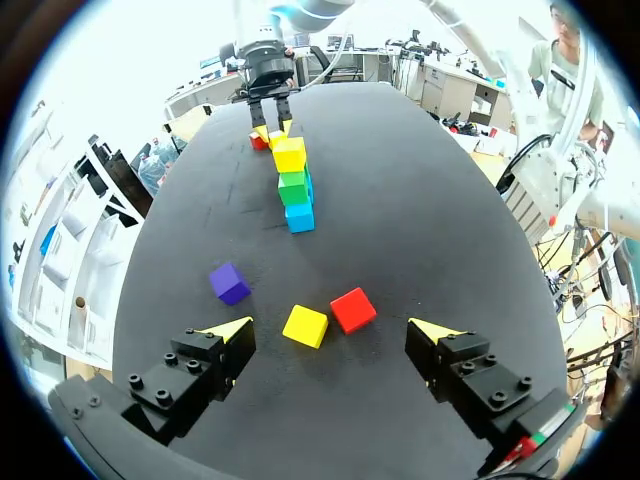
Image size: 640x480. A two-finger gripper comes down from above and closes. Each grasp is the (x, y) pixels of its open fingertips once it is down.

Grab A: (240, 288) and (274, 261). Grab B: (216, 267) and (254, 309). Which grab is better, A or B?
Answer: B

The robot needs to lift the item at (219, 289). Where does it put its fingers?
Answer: [[216, 299], [252, 274]]

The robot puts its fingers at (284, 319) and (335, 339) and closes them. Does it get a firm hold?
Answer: Yes

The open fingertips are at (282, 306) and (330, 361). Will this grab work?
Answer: Yes

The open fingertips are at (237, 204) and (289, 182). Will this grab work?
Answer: No

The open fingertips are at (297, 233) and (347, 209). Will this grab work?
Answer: No

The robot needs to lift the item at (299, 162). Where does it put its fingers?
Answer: [[271, 177], [314, 168]]

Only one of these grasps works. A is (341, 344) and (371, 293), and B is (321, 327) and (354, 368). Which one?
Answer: A

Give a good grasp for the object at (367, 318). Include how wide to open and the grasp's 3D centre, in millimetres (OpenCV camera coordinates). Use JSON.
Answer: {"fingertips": [[342, 291], [368, 336]], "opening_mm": 52, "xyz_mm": [25, 66, 195]}

